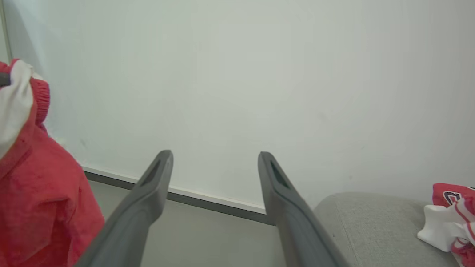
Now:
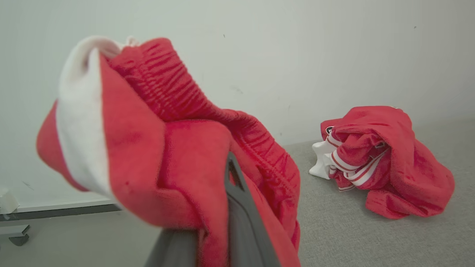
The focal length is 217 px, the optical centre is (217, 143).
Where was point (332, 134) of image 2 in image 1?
[466, 203]
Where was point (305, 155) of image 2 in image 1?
[406, 213]
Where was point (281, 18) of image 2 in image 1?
[398, 61]
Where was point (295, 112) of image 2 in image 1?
[377, 160]
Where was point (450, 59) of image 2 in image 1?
out of view
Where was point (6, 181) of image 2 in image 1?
[67, 133]
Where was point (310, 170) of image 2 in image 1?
[419, 233]
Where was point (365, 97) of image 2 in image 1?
[457, 167]
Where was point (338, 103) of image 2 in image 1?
[427, 165]
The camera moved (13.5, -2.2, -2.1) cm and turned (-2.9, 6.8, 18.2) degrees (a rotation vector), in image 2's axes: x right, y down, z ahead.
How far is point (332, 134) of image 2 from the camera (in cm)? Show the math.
In image 1: (466, 203)
Lens distortion: too large to triangulate
Depth ≈ 31.7 cm
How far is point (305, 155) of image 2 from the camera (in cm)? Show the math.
In image 1: (406, 213)
Lens distortion: too large to triangulate
Depth ≈ 42.5 cm
